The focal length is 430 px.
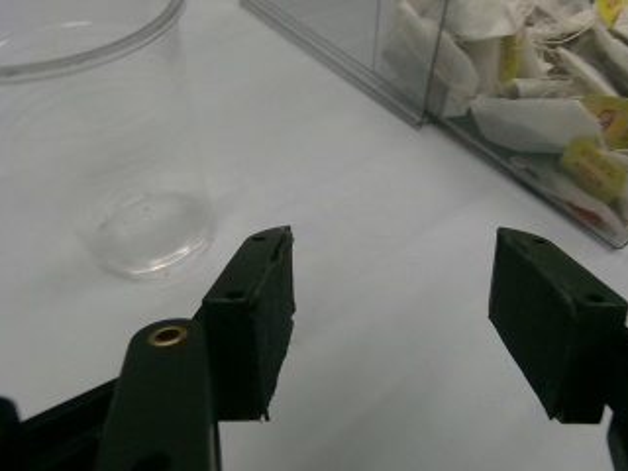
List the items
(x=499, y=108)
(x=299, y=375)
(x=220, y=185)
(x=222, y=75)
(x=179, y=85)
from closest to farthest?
(x=179, y=85), (x=299, y=375), (x=499, y=108), (x=220, y=185), (x=222, y=75)

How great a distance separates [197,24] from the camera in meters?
0.303

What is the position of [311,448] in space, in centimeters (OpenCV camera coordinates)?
(-0.1, 6.8, 13.7)

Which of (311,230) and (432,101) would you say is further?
(432,101)

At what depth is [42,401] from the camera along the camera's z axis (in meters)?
0.149

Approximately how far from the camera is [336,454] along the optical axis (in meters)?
0.135

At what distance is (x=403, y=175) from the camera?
0.212 metres

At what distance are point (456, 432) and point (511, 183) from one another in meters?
0.128

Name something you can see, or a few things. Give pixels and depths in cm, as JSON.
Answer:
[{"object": "cup", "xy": [83, 126], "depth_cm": 11.3}]

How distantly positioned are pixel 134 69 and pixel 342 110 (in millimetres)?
151

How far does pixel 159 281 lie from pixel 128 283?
1.2 cm

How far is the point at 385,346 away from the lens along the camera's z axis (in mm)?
157

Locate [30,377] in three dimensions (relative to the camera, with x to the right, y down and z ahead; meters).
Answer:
(-0.097, 0.049, 0.154)

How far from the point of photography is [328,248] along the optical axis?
0.608ft

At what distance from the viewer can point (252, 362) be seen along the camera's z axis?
7.0 centimetres

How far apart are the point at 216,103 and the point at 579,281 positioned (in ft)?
0.727

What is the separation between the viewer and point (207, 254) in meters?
0.184

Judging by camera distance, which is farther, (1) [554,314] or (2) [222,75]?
(2) [222,75]
